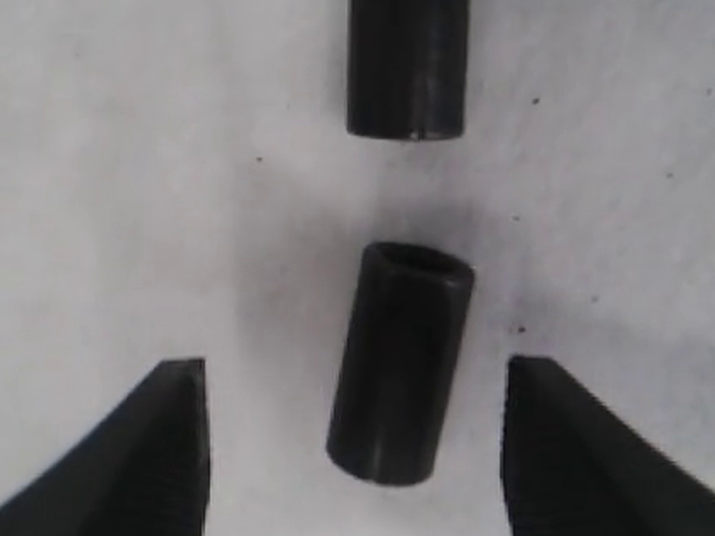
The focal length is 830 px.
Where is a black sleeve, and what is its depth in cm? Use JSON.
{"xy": [399, 362], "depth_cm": 12.7}
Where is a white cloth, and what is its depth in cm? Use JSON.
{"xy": [683, 167], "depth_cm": 12.8}
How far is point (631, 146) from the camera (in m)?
0.129
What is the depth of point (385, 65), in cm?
11.8
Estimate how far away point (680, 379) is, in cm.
13.3
